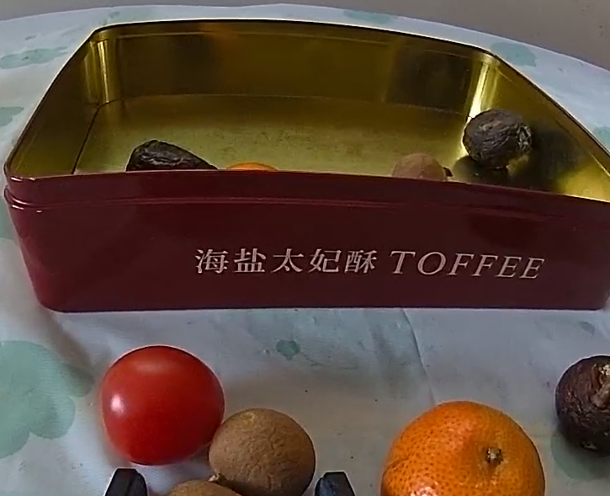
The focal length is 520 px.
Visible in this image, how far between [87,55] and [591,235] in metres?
0.244

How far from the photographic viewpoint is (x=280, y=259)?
15.9 centimetres

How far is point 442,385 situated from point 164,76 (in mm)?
231

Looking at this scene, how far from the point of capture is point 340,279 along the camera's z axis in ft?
0.550

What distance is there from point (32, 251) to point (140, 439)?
75 millimetres

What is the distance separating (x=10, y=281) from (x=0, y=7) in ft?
1.935

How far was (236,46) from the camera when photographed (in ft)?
0.934

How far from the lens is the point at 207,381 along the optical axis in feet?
0.390

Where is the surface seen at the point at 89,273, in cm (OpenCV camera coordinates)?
(-6.7, 0.6, 15.1)

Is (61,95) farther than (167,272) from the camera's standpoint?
Yes

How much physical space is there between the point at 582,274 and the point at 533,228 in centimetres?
3.9

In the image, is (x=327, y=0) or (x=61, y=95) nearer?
(x=61, y=95)

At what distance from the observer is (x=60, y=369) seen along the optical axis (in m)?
0.141

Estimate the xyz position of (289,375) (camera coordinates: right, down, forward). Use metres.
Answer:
(-0.004, 0.038, 0.151)

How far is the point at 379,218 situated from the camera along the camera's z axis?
15.4 centimetres

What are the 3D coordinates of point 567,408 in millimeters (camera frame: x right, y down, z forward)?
(85, 46, 144)

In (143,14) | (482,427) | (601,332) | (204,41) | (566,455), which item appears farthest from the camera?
(143,14)

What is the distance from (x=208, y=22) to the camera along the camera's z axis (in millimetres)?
274

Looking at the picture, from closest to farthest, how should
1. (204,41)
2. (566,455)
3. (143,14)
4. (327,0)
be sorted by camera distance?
(566,455) < (204,41) < (143,14) < (327,0)

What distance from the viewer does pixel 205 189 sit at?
141mm

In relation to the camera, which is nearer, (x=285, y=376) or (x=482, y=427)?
(x=482, y=427)

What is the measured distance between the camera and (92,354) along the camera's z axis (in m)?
0.147

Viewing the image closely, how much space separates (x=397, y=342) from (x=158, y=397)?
0.086 metres
